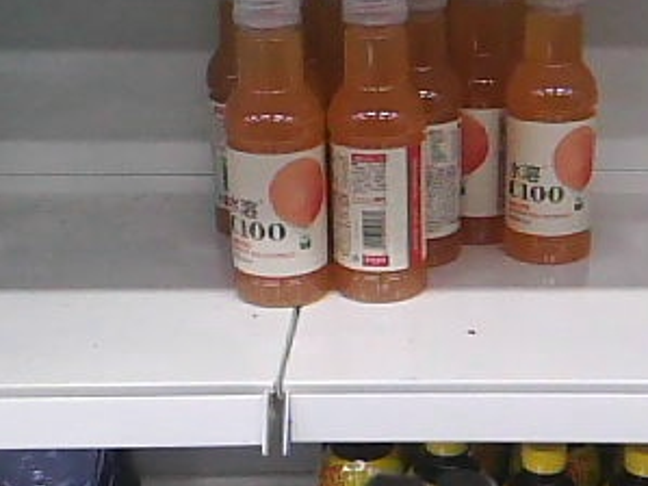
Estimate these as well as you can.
Camera-to-spot at pixel (551,29) range? A rough figure will do.
Depth: 712 millimeters.
The spot at pixel (293,40) and the spot at pixel (185,259): distance? A rough figure will do.
They're about 202 millimeters apart.
Let me know whether the spot at pixel (300,213) is farther from the camera than 340 millimeters. (Y/N)
Y
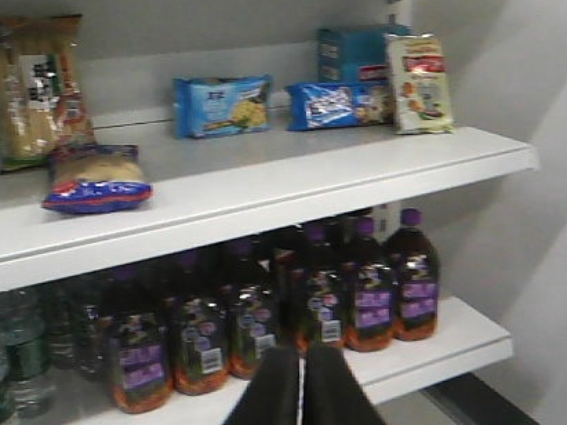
Camera-to-spot at pixel (170,174) range? A rough figure will do.
Depth: 881 millimeters.
The spot at pixel (214,53) and the spot at pixel (175,14): distance? A rough figure will do.
They're about 84 millimeters apart.
Let me know whether the spot at pixel (137,119) is farther from the camera than 700 millimeters. (Y/N)
Y
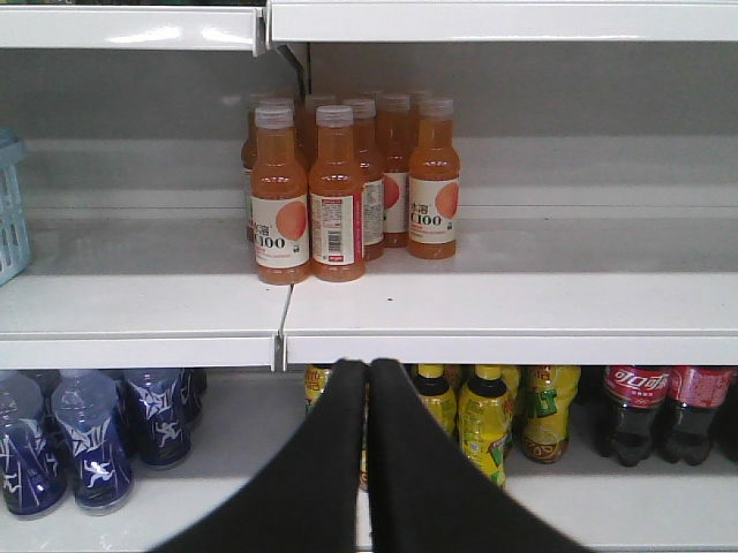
Camera-to-spot at pixel (273,275) range? A rough figure will do.
Depth: 659 millimeters.
The spot at pixel (206,80) and the spot at pixel (152,303): distance? A rough figure will do.
They're about 352 millimeters apart.
Let me know whether the spot at pixel (577,81) is farther from the camera than 2000 millimeters. (Y/N)
N
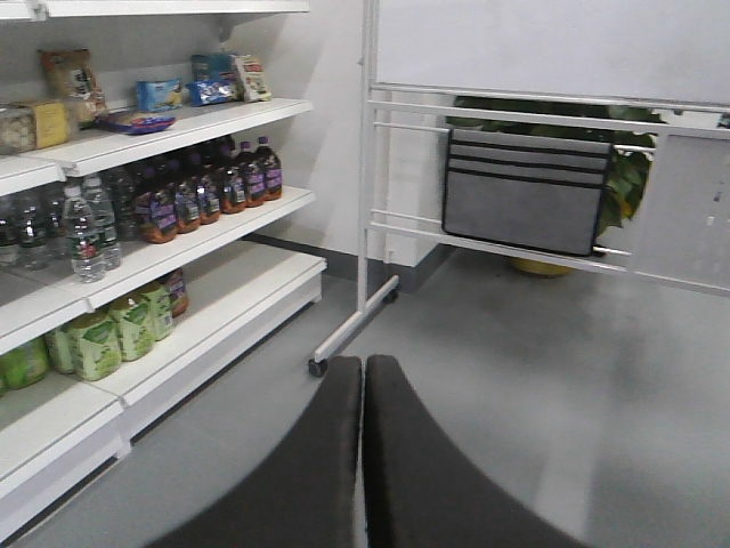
Camera-to-spot at pixel (217,460) range? A rough figure will do.
Depth: 1253 millimeters.
The spot at pixel (508,306) and the spot at pixel (185,34): distance? A rough figure will do.
They're about 1342 millimeters apart.
Let me know whether the spot at pixel (536,172) is farther from the camera than 1000 millimeters. (Y/N)
Y
